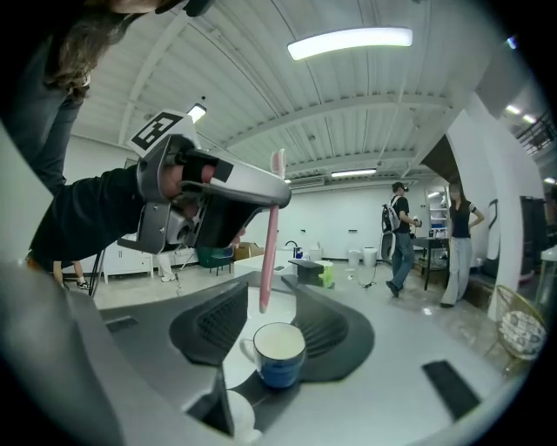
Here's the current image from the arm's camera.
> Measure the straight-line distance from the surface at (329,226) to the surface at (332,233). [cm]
28.3 cm
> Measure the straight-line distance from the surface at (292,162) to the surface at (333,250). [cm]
313.1 cm
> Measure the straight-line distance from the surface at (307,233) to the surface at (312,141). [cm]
304.8 cm
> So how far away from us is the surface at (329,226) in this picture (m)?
4.298 m
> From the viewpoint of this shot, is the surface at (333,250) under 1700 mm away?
Nope
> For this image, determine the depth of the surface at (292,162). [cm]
339.7 cm
